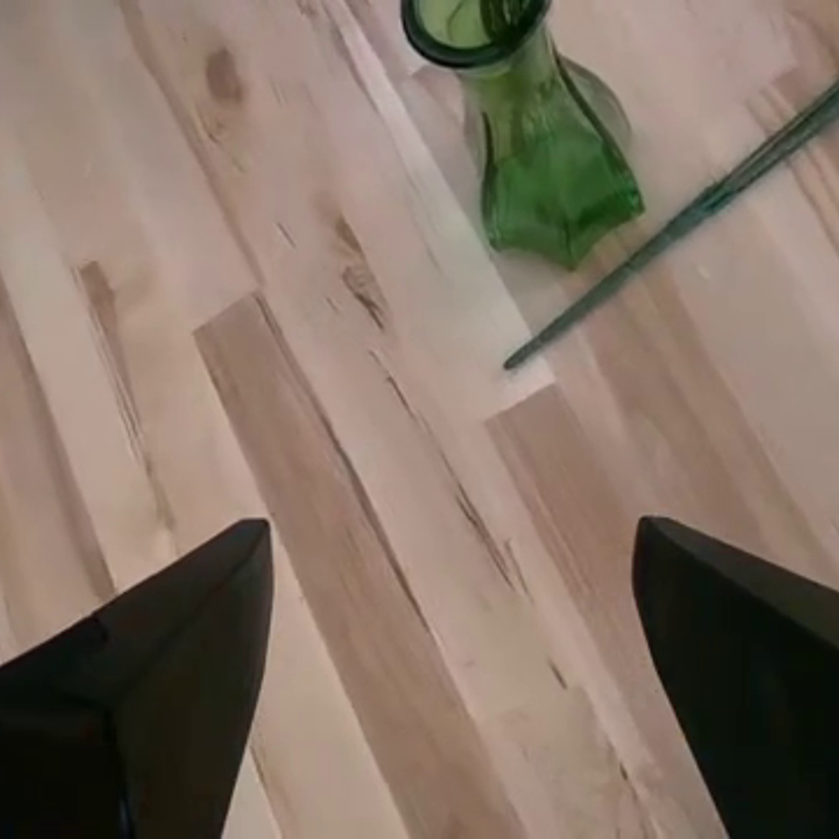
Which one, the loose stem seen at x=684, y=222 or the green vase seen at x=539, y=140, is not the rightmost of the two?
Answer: The green vase.
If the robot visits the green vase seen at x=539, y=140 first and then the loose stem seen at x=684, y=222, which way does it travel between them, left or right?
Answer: Right.
